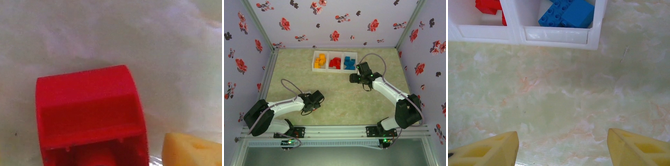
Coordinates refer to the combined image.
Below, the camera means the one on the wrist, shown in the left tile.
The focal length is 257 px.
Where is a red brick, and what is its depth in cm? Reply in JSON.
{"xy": [90, 128], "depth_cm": 7.7}
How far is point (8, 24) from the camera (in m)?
0.091
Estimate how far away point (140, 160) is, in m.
0.080
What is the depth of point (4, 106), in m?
0.095
